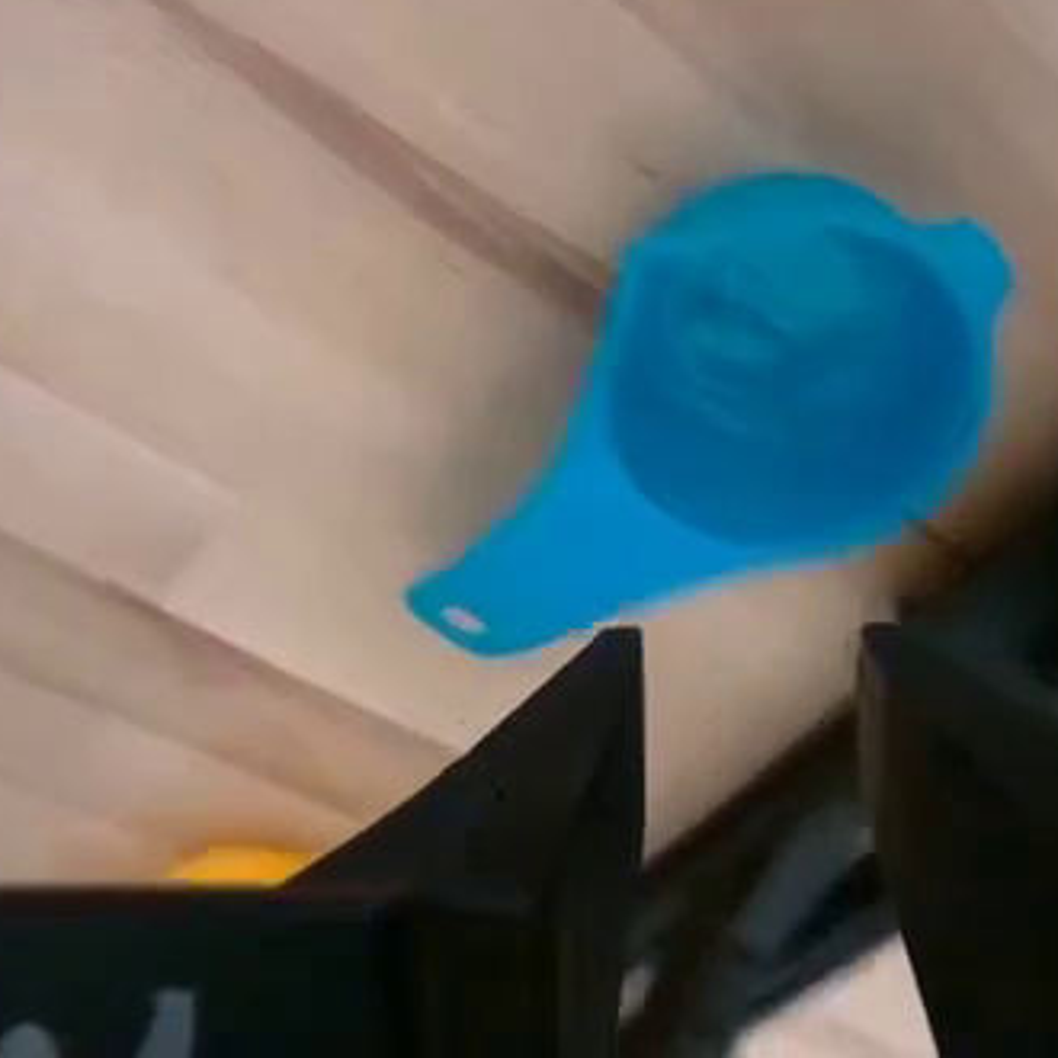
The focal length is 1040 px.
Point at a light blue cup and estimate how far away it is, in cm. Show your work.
Pixel: (787, 386)
Edge pixels: (590, 355), (883, 540)
Apparent size = √((883 − 590)² + (540 − 355)²) = 347 px
Real size ≈ 6.4 cm
Distance = focal length × real size / apparent size = 1040 × 6.4 / 347 = 19.2 cm
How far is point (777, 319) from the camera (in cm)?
20.1
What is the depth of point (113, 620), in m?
0.259
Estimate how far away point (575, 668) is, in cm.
9.4
